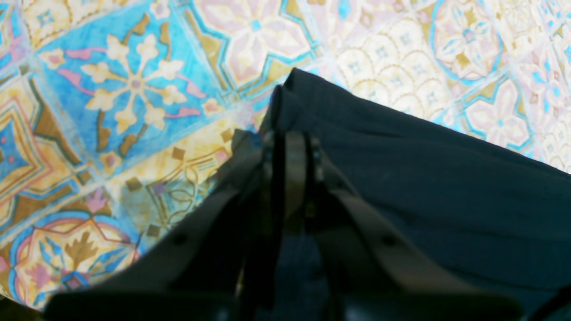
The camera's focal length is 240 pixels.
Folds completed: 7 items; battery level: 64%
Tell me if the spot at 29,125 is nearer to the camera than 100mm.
no
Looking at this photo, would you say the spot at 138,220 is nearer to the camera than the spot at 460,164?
yes
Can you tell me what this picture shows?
A dark, crumpled piece of fabric lies on a colourful surface with a floral, tile-like pattern, with a blurry dark shape in front of it.
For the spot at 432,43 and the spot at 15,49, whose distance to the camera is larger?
the spot at 432,43
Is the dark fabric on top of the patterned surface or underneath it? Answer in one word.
Top
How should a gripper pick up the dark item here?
Pinch a raised fold and lift gently
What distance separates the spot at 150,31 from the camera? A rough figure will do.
about 155mm
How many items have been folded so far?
7 items
